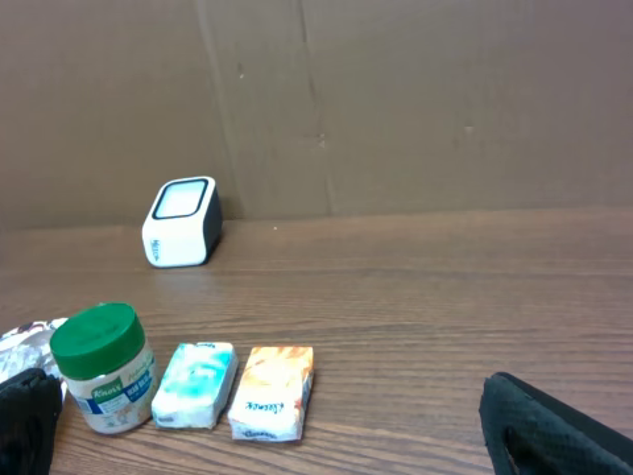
Find the depth of the jar at pixel 102,351. [cm] Just the number.
30.2
What is the longest measurement of the jar at pixel 102,351, in cm? Just the number.
9.9
